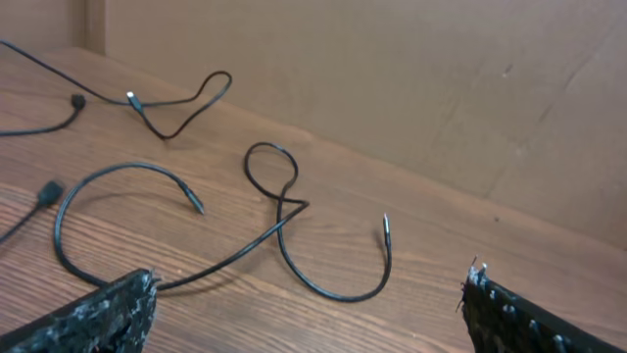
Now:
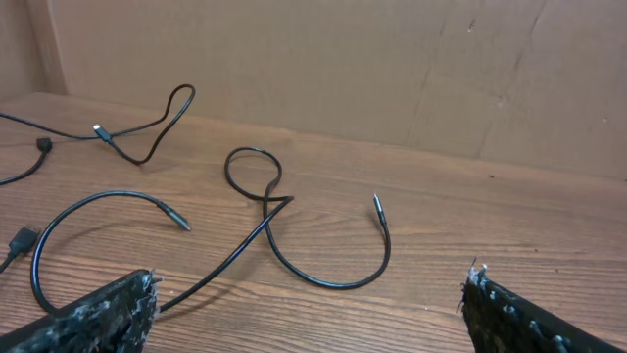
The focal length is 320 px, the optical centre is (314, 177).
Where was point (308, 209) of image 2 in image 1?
[317, 216]
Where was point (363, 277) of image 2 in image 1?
[361, 294]
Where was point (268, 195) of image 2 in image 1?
[284, 195]
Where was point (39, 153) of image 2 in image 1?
[72, 109]
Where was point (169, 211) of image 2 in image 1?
[189, 192]
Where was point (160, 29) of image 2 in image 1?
[207, 12]
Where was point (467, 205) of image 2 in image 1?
[469, 243]
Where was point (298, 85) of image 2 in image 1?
[328, 93]
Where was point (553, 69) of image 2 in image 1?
[577, 128]
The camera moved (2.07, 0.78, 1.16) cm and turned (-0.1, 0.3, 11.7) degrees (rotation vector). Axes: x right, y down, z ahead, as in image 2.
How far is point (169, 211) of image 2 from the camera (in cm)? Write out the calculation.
Same point in image 1: (189, 192)
Lens distortion: small
With the camera's turn undone = (189, 192) rotated by (0.1, -0.3, -11.7) degrees = (193, 217)
Parallax in x = 193 - 169 = 24 px
Pixels from centre = 193 - 314 = -121 px
Depth = (focal length * move right - pixels from centre * move ahead) / parallax = (320 * 2.07 - (-121) * 1.16) / 24 = (662.4 - (-140.36)) / 24 = 802.76 / 24 = 33.4 cm
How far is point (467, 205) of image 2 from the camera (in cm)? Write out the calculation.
Same point in image 1: (469, 243)
Lens distortion: small
With the camera's turn undone = (469, 243) rotated by (0.1, -0.3, -11.7) degrees = (477, 210)
Parallax in x = 477 - 467 = 10 px
Pixels from centre = 477 - 314 = 163 px
Depth = (focal length * move right - pixels from centre * move ahead) / parallax = (320 * 2.07 - 163 * 1.16) / 10 = (662.4 - 189.08) / 10 = 473.32 / 10 = 47.3 cm
